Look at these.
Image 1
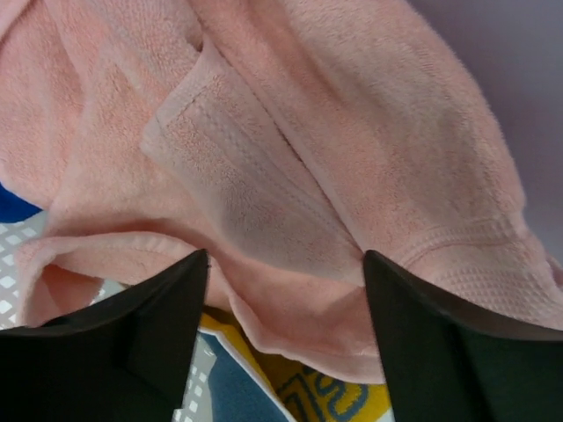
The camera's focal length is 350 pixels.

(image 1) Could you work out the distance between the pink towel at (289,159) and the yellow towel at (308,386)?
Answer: about 15.0 cm
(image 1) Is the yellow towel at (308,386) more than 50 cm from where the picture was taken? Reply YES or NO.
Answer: NO
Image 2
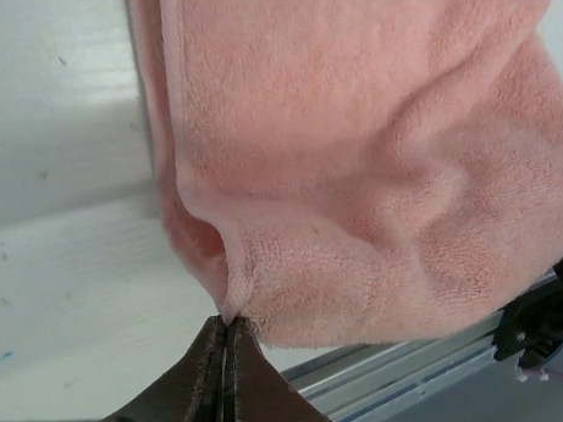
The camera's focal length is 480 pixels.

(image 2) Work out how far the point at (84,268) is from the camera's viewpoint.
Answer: about 19.2 cm
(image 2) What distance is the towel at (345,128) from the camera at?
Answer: about 21.3 cm
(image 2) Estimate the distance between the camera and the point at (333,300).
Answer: about 15.4 cm
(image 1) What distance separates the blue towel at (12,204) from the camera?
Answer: about 19.8 cm
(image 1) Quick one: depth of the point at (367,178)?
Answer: about 16.2 cm
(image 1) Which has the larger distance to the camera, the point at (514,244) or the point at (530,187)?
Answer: the point at (530,187)
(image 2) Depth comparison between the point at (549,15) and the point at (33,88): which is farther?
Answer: the point at (549,15)
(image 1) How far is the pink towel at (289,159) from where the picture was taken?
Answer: about 15.5 cm
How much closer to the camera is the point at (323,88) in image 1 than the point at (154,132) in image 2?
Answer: 2.8 cm
